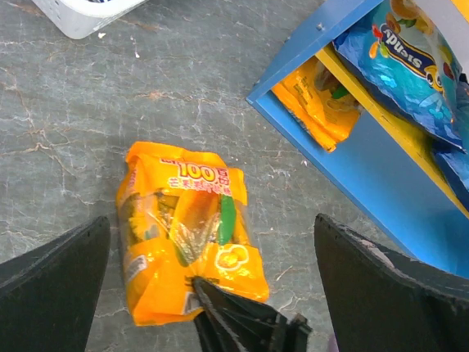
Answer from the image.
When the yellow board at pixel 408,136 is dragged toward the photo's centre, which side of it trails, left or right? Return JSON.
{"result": "right"}
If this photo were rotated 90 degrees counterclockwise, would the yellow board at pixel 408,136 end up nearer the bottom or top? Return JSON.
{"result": "top"}
